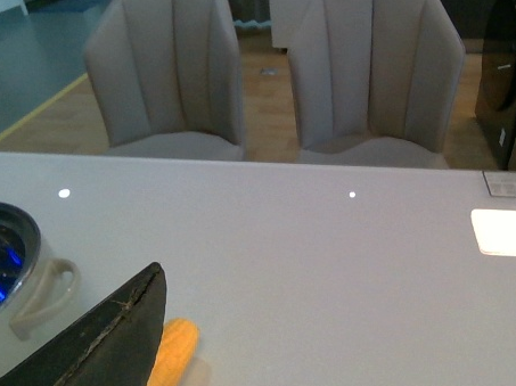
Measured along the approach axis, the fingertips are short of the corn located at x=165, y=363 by 8 inches.
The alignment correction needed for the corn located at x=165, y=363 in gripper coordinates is 6 inches left and 11 inches down.
